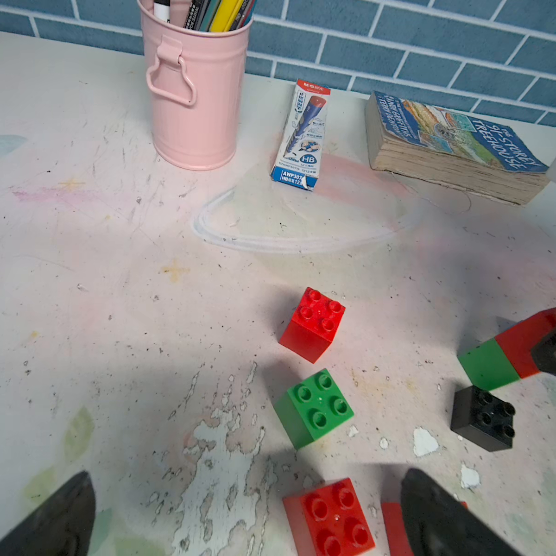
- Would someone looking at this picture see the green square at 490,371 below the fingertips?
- no
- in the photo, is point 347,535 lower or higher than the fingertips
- lower
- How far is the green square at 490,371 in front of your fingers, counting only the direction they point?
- 12.9 centimetres
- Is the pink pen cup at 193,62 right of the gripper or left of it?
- left
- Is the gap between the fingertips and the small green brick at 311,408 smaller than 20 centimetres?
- yes
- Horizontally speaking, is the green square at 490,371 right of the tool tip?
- yes
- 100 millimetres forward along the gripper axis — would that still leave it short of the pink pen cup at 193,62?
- yes
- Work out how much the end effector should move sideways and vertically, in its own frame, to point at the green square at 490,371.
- right: 18.9 centimetres and down: 6.9 centimetres
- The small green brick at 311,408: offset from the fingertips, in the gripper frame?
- right: 3.9 centimetres, down: 5.5 centimetres and forward: 8.0 centimetres
